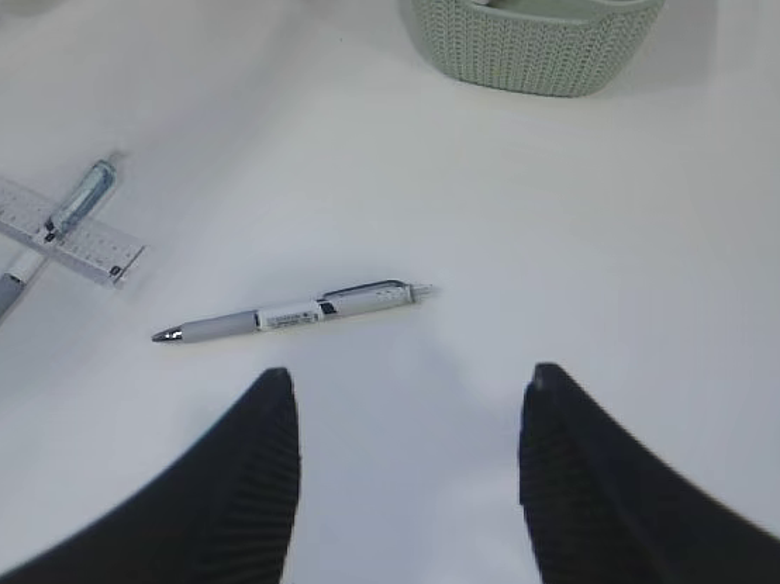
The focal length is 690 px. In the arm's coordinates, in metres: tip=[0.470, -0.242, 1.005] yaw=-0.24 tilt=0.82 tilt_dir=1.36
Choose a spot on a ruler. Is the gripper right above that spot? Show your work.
Ruler: pixel (95, 249)
Where the gripper would land: (412, 476)
Error right in the picture ≈ -0.178 m
Error up in the picture ≈ 0.125 m
Picture right, in the arm's axes = (cos(yaw), sin(yaw)) = (cos(-0.24), sin(-0.24)) = (0.971, -0.238)
Picture up, in the arm's axes = (-sin(yaw), cos(yaw)) = (0.238, 0.971)
Move = error right × picture right + error up × picture up = -0.178 × (0.971, -0.238) + 0.125 × (0.238, 0.971) = (-0.143, 0.164) m
Goal = tip + move = (0.470, -0.242) + (-0.143, 0.164) = (0.327, -0.078) m
Length of the move = √((-0.143)² + 0.164²) = 0.218 m
Lined up (within 0.02 m)? 0.218 ≥ 0.02, so no
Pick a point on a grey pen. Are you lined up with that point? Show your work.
Grey pen: pixel (97, 182)
Where the gripper would land: (412, 476)
Error right in the picture ≈ -0.183 m
Error up in the picture ≈ 0.168 m
Picture right, in the arm's axes = (cos(yaw), sin(yaw)) = (cos(-0.24), sin(-0.24)) = (0.971, -0.238)
Picture up, in the arm's axes = (-sin(yaw), cos(yaw)) = (0.238, 0.971)
Move = error right × picture right + error up × picture up = -0.183 × (0.971, -0.238) + 0.168 × (0.238, 0.971) = (-0.138, 0.207) m
Goal = tip + move = (0.470, -0.242) + (-0.138, 0.207) = (0.332, -0.035) m
Length of the move = √((-0.138)² + 0.207²) = 0.249 m
Lined up (within 0.02 m)? 0.249 ≥ 0.02, so no
